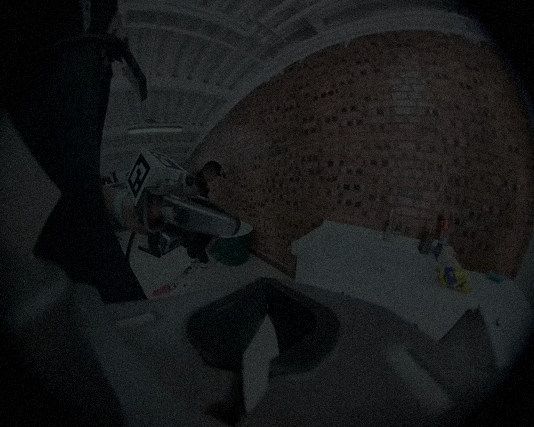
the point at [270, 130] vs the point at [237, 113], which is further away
the point at [237, 113]
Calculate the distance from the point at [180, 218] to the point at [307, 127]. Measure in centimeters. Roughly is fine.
123 cm
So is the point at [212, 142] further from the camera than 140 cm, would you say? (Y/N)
Y
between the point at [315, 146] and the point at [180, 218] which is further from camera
the point at [315, 146]
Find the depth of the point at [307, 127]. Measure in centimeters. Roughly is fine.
97 cm
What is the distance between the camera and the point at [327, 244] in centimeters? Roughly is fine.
75 cm
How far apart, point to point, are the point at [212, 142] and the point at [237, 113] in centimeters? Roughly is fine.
112 cm
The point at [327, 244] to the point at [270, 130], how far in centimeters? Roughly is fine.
131 cm
